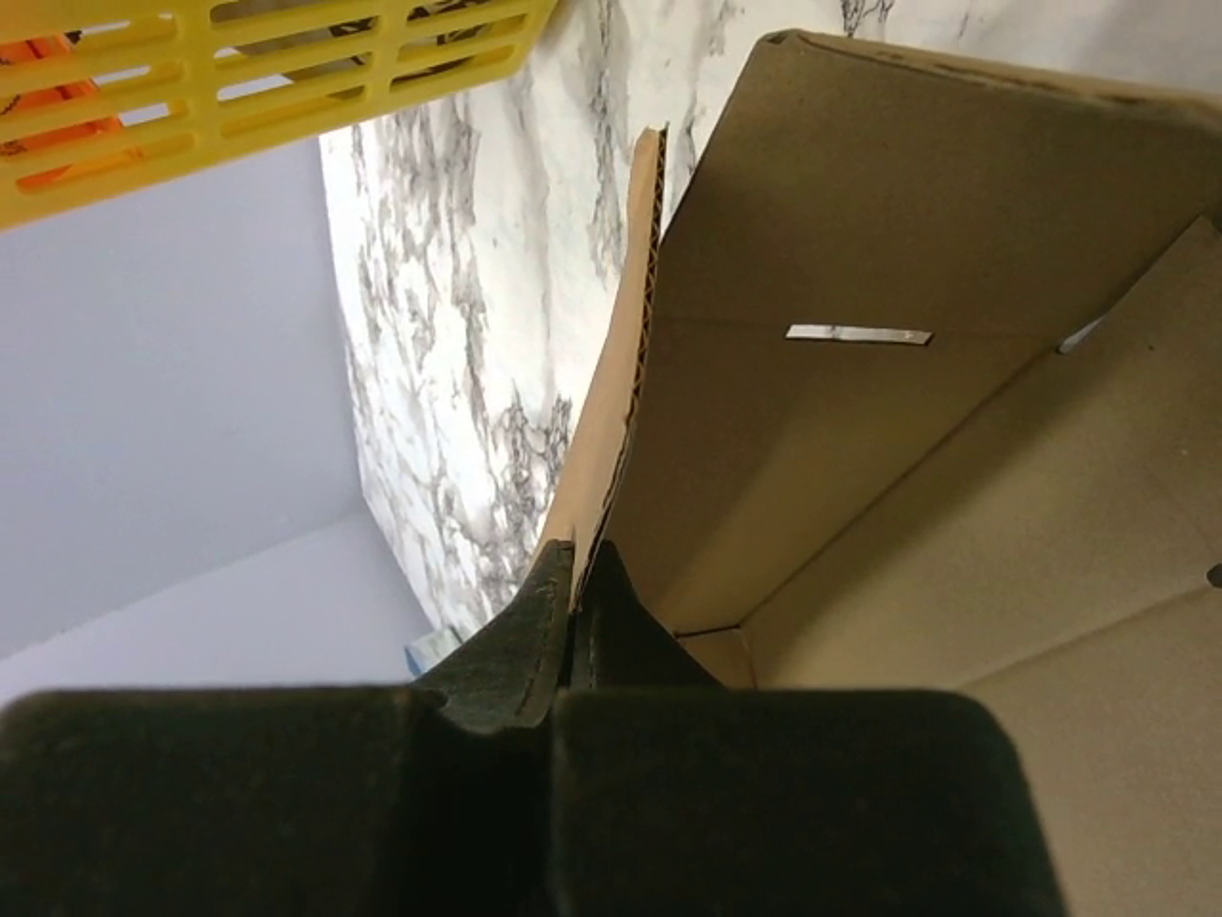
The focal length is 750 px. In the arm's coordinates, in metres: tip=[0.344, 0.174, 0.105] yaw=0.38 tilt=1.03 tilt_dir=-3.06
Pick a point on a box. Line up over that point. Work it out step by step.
Box: at (871, 459)
Going straight down, the gripper lands at: (810, 462)
Gap right in the image ≈ 0.006 m
Gap up in the image ≈ -0.002 m
Image right, in the arm's axes = (cos(yaw), sin(yaw)) = (cos(0.38), sin(0.38)) = (0.929, 0.371)
Image up, in the arm's axes = (-sin(yaw), cos(yaw)) = (-0.371, 0.929)
Move = gap right × image right + gap up × image up = 0.006 × (0.929, 0.371) + (-0.002) × (-0.371, 0.929) = (0.006, 0.000) m
New position = tip + move = (0.344, 0.174) + (0.006, 0.000) = (0.350, 0.174) m
Distance to move = √(0.006² + 0.000²) = 0.006 m
Already lined up (within 0.02 m)? 0.006 < 0.02, so yes
